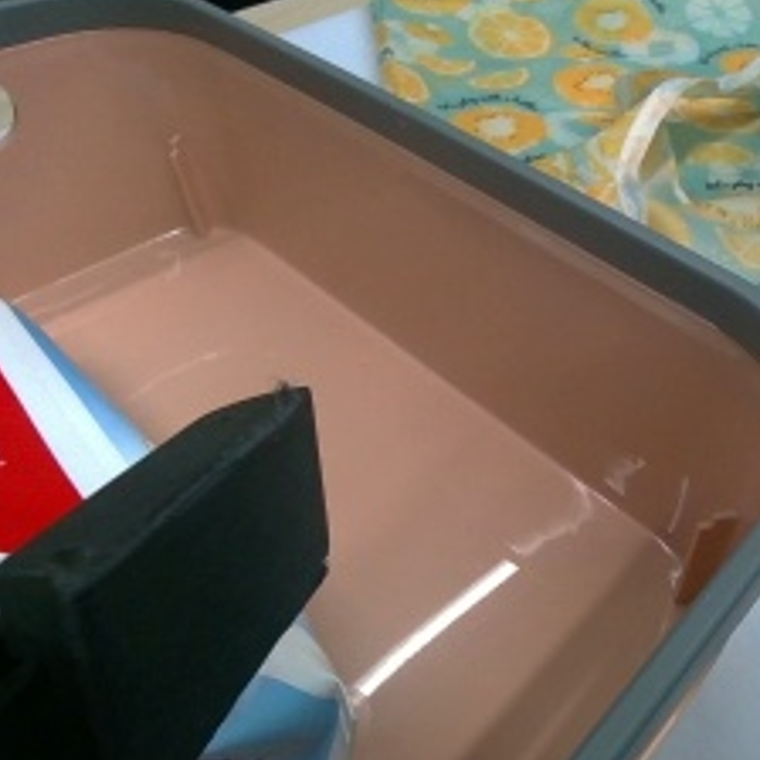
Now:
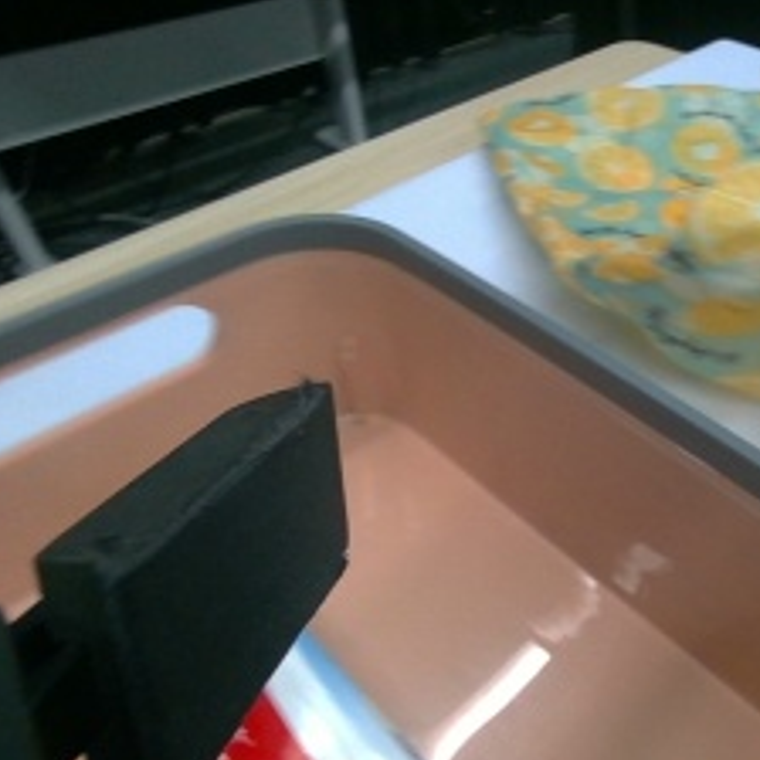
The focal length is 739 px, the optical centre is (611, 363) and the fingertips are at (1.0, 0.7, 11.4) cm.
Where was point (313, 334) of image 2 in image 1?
[133, 125]
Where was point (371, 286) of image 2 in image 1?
[195, 74]
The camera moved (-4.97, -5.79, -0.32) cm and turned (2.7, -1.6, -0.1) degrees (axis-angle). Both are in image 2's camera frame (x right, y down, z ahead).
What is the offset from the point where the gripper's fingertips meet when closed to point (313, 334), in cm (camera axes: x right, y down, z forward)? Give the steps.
Same point in image 1: (133, 125)
Lens distortion: small
Without the rotation = (133, 125) rotated by (-2.7, 1.6, 0.1) degrees = (168, 166)
Shift in y = 166 - 334 = -168 px
Pixels from centre = 166 - 363 = -197 px
Depth = (focal length * move down - pixels from centre * move ahead) / shift = (739 * (-5.79) - (-197) * (-0.32)) / (-168) = (-4278.81 - 63.04) / (-168) = -4341.85 / (-168) = 25.8 cm
Right of the camera = (x - centre x) * depth / focal length = (313 - 611) * 25.8 / 739 = -10.4 cm
Down from the camera = (y - centre y) * depth / focal length = (334 - 363) * 25.8 / 739 = -1.0 cm
From the fingertips = (right, down, depth) - fingertips = (-10.4, -1.0, 25.8) - (1.0, 0.7, 11.4) = (-11.4, -1.7, 14.4) cm
Is that point where the fingertips would close? no
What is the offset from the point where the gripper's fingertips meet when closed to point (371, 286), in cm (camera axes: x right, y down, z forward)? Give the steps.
Same point in image 1: (195, 74)
Lens distortion: small
Without the rotation = (195, 74) rotated by (-2.7, 1.6, 0.1) degrees = (229, 117)
Shift in y = 117 - 286 = -169 px
Pixels from centre = 117 - 363 = -246 px
Depth = (focal length * move down - pixels from centre * move ahead) / shift = (739 * (-5.79) - (-246) * (-0.32)) / (-169) = (-4278.81 - 78.72) / (-169) = -4357.53 / (-169) = 25.8 cm
Right of the camera = (x - centre x) * depth / focal length = (371 - 611) * 25.8 / 739 = -8.4 cm
Down from the camera = (y - centre y) * depth / focal length = (286 - 363) * 25.8 / 739 = -2.7 cm
From the fingertips = (right, down, depth) - fingertips = (-8.4, -2.7, 25.8) - (1.0, 0.7, 11.4) = (-9.4, -3.4, 14.4) cm
Is that point where the fingertips would close? no
